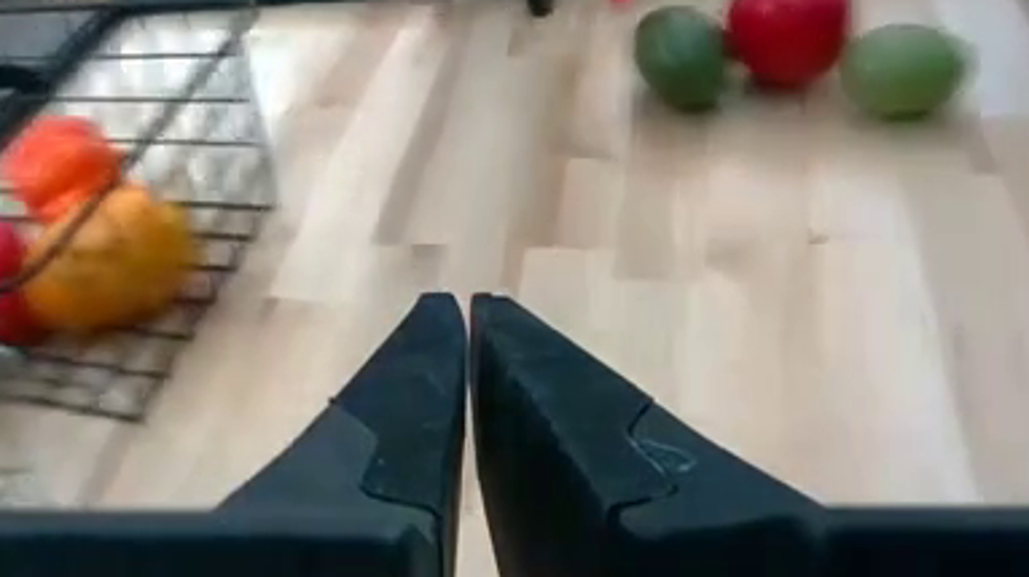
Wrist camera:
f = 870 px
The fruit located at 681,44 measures 5 centimeters across.
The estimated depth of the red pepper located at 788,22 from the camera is 47 centimeters.
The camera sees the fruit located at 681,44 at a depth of 49 centimeters.
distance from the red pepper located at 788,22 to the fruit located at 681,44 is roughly 6 centimeters
